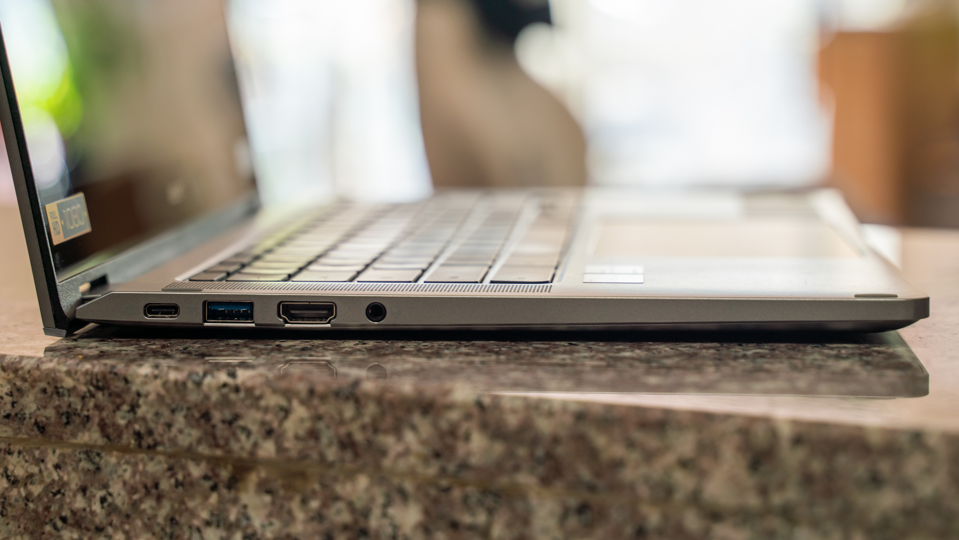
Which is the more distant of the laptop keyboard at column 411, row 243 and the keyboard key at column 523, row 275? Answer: The laptop keyboard.
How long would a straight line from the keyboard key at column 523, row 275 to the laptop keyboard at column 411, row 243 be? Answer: 6.0 centimetres.
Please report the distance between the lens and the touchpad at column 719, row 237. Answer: 30.8 centimetres.
